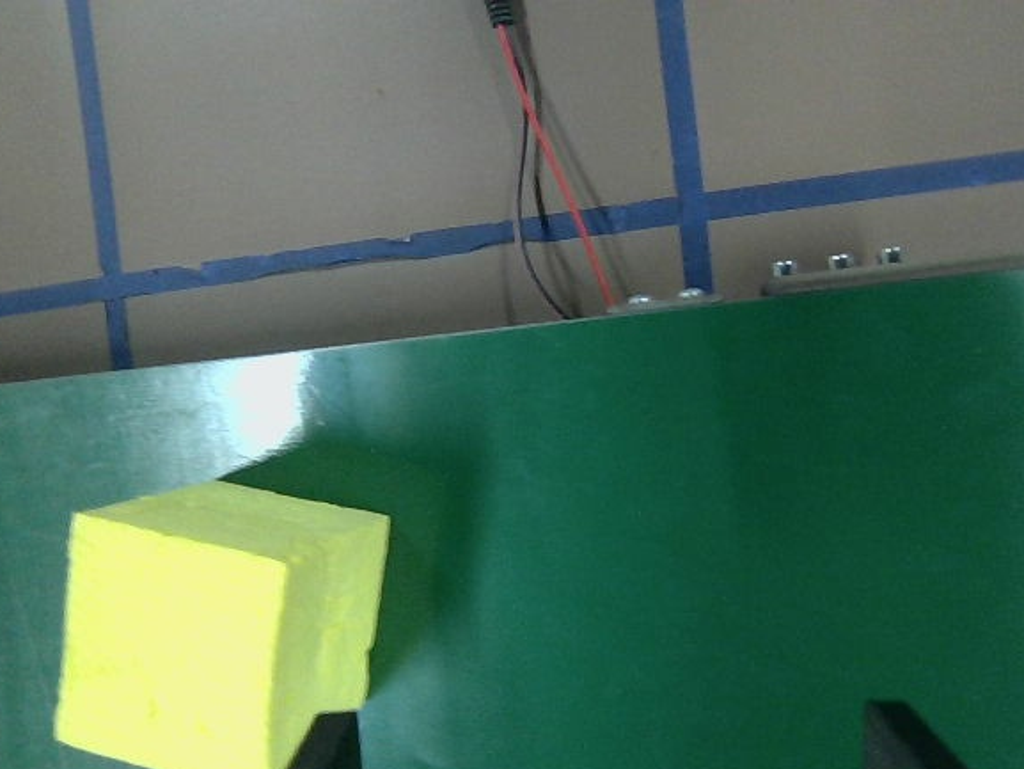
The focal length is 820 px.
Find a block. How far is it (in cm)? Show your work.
Position in the image: (215, 647)
Edge pixels: (64, 617), (367, 662)
Apparent size = √((367 - 64)² + (662 - 617)²) = 306 px
Actual size ≈ 8.3 cm
Distance = focal length · actual size / apparent size = 820 · 8.3 / 306 = 22.2 cm
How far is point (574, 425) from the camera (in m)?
0.237
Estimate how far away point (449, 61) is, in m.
0.306
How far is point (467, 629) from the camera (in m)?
0.249
